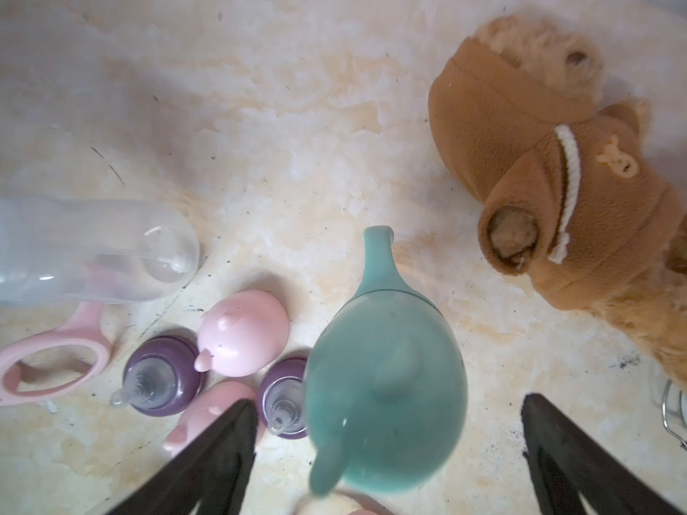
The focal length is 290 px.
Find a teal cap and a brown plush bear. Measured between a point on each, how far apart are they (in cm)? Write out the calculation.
Teal cap: at (385, 397), depth ~ 9.4 cm
Brown plush bear: at (552, 180), depth ~ 17.9 cm
Gap in the image plane ~ 13.3 cm
Depth gap = 17.9 - 9.4 = 8.5 cm
Total distance = sqrt(gap in the image plane**2 + depth gap**2) = sqrt(13.3**2 + 8.5**2) = 15.8 cm
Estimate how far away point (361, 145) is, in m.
0.280
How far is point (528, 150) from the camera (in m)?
0.188
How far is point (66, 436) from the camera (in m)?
0.278
